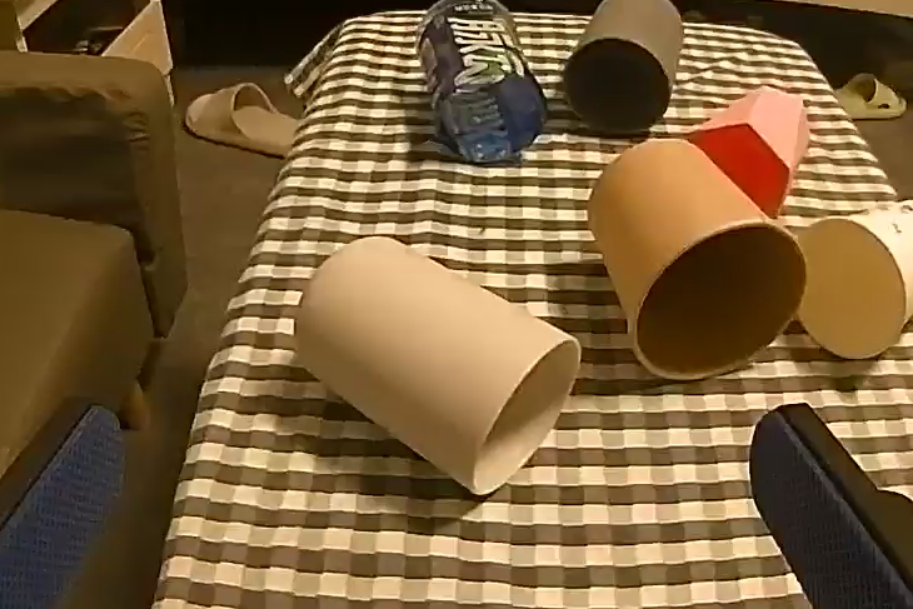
1. If I want to set a napkin beside the grey cup at (627,60) on the side away from the white cup at (439,360), which side of the grey cup at (627,60) is that in the image, left or right?
right
2. If the photo were rotated a quarter turn counterclockwise, would the pink faceted cup at (758,141) end up nearer the bottom or top?
top
3. Suppose a person claims the white cup at (439,360) is farther from the lens than the grey cup at (627,60). Is that person wrong or right?
wrong
4. If the white cup at (439,360) were moved to the other side of the pink faceted cup at (758,141), which way would it travel in the picture, left or right?
right
